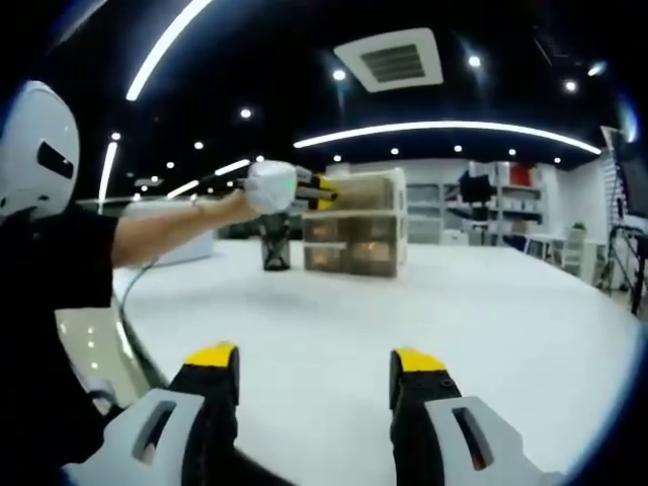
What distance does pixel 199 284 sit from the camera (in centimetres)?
45.6

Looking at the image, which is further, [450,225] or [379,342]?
[450,225]

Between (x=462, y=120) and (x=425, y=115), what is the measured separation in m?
0.66

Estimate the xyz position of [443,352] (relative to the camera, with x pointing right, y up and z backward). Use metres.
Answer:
(0.125, -0.102, -0.169)

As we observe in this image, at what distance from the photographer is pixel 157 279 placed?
1.558ft

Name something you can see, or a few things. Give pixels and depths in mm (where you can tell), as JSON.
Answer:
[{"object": "black mesh pen cup", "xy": [274, 248]}, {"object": "white desk", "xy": [405, 334], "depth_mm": 218}]

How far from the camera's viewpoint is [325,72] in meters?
2.03

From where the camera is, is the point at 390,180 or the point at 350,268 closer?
the point at 390,180

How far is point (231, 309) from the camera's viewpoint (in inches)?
12.28

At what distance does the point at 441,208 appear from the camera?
4324 millimetres

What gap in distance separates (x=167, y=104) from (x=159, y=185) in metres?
3.77

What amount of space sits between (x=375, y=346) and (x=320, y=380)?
73 mm

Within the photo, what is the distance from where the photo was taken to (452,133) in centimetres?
350.9

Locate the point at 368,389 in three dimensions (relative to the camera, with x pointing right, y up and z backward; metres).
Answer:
(0.039, -0.110, -0.140)

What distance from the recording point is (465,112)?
7.867 feet

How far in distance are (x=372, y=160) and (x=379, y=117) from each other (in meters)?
1.99

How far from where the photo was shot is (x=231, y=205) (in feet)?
1.10

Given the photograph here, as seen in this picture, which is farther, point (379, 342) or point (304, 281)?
point (304, 281)
